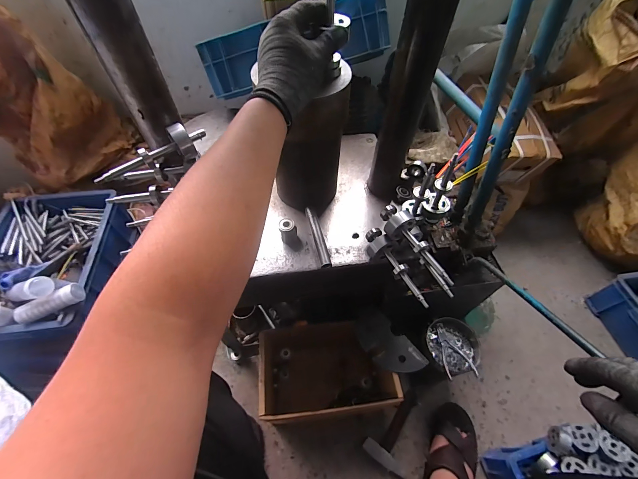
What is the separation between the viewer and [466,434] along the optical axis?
0.754m

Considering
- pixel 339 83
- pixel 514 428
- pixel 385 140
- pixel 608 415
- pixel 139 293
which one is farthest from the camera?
pixel 514 428

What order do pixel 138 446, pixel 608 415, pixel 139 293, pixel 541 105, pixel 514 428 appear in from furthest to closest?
1. pixel 541 105
2. pixel 514 428
3. pixel 608 415
4. pixel 139 293
5. pixel 138 446

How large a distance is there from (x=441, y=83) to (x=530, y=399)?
0.929 metres

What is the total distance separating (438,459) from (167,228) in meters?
0.806

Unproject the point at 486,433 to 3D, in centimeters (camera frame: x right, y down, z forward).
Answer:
(45.7, 52.7, 78.7)

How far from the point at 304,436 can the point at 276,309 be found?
13.53 inches

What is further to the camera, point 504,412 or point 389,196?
point 504,412

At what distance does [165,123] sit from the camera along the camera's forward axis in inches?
17.18

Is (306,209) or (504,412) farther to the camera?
(504,412)

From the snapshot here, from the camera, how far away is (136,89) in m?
0.386

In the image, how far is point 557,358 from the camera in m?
0.836

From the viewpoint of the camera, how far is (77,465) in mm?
135

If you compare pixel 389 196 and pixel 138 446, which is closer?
pixel 138 446

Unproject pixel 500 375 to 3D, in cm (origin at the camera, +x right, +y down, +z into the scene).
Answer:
(54.2, 40.5, 86.6)

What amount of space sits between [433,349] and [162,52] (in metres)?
1.226

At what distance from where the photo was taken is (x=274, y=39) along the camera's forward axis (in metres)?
0.331

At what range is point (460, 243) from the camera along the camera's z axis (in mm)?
671

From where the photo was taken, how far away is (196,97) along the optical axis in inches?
40.40

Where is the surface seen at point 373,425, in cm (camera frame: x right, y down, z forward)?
(14.8, 50.8, 78.9)

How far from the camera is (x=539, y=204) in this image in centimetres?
113.3

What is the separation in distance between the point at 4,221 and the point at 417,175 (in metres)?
1.106

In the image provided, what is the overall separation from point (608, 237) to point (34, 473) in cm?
142.8
